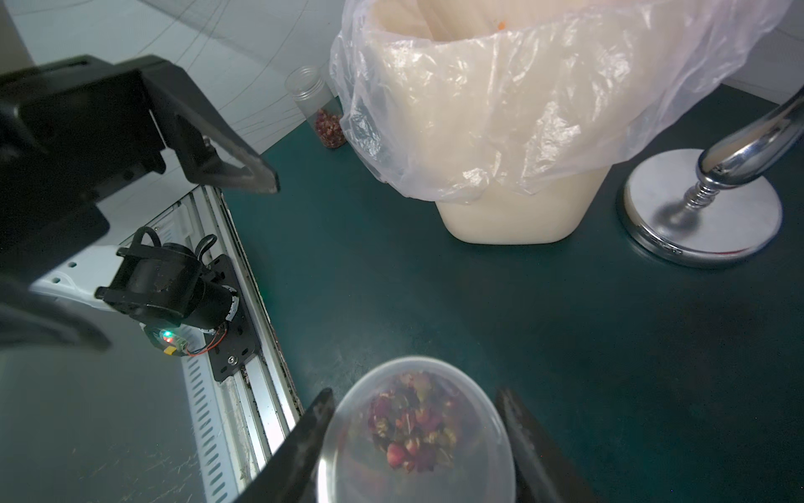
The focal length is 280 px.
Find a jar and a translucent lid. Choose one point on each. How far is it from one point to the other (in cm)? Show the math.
Jar: at (316, 102), depth ≈ 50.6 cm
Translucent lid: at (417, 439), depth ≈ 8.1 cm
Offset in the image plane ≈ 33.8 cm
Depth offset = 50.6 - 8.1 = 42.5 cm
Distance = √(offset in the image plane² + depth offset²) = √(33.8² + 42.5²) = 54.3 cm
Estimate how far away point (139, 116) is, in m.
0.153
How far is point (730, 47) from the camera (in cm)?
14.4
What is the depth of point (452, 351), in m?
0.346
